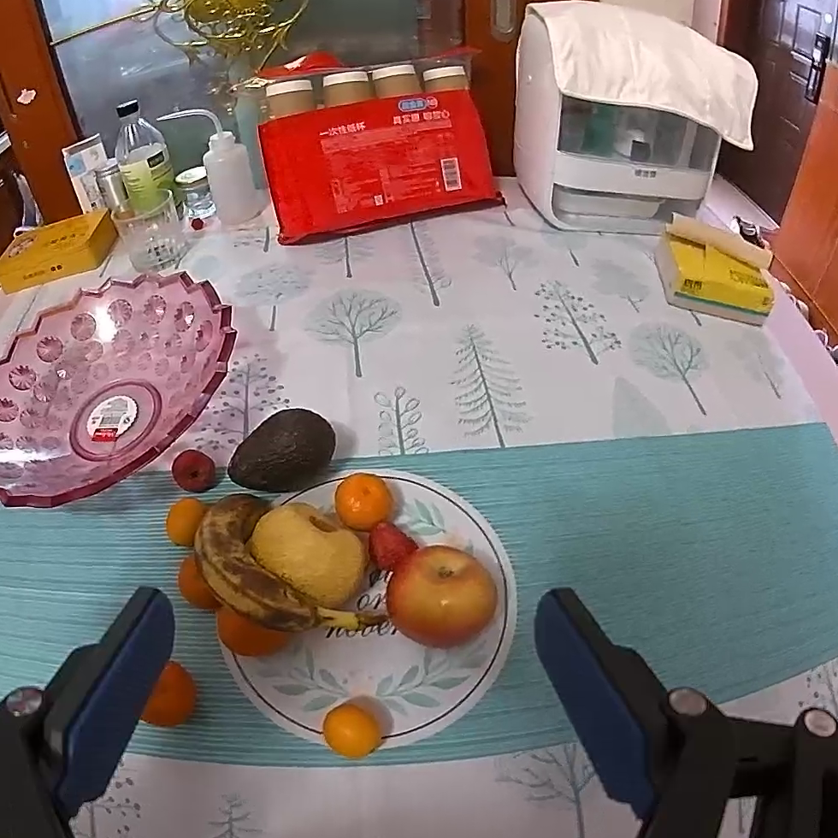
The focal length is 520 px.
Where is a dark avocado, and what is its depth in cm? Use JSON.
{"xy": [281, 451], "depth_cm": 36.8}
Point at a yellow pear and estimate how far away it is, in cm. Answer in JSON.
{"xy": [315, 554], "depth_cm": 30.1}
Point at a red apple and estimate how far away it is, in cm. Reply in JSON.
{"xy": [441, 596], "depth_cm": 28.5}
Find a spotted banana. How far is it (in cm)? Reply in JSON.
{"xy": [250, 580], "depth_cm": 28.2}
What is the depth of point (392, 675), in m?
0.313
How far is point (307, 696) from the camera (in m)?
0.307
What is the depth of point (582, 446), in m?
0.402
